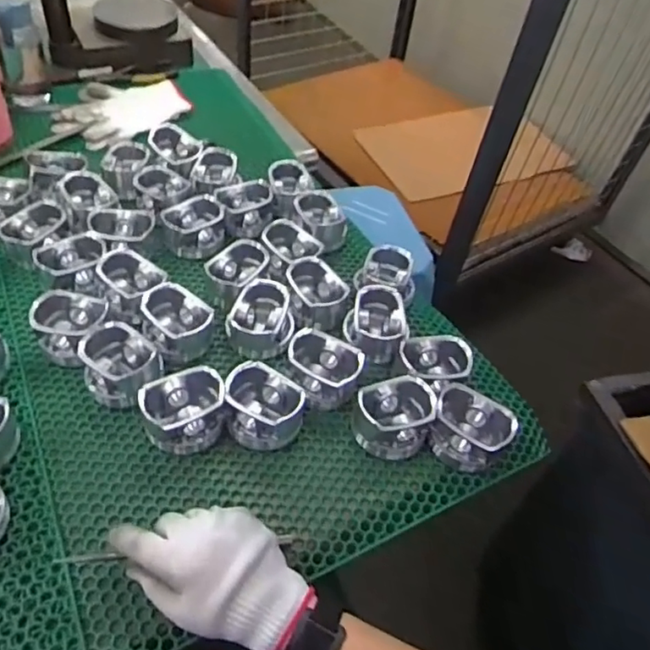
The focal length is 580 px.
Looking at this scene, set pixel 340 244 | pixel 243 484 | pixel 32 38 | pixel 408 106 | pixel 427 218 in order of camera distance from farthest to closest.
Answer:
1. pixel 408 106
2. pixel 427 218
3. pixel 32 38
4. pixel 340 244
5. pixel 243 484

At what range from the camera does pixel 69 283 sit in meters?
0.646

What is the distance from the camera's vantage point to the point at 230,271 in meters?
0.698

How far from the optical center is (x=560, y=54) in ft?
3.441

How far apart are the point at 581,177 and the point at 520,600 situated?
1072 millimetres

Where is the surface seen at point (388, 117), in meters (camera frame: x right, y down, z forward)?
(0.214, -0.704, 1.970)

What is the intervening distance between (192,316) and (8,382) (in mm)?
192

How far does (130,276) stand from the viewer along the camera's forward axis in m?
0.664

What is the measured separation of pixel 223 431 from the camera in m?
0.564

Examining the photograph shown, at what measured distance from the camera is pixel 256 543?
0.449 meters

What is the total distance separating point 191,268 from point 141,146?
0.702 ft

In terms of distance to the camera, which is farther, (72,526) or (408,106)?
(408,106)

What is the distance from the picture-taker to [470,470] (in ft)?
1.923

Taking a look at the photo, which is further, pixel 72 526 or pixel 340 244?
pixel 340 244

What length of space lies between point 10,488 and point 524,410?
19.84 inches

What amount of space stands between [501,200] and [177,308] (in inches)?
37.61

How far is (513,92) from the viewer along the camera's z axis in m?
1.099

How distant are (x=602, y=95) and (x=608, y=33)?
6.55 inches

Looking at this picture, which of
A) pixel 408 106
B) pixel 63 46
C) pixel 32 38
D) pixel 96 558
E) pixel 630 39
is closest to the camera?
pixel 96 558

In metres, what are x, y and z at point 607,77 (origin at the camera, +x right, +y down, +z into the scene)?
(0.582, -0.510, 1.198)

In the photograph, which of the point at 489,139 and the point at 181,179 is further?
the point at 489,139

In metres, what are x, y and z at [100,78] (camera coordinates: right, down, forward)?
(-0.386, -0.423, 0.998)

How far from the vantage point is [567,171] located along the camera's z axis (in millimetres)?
1433
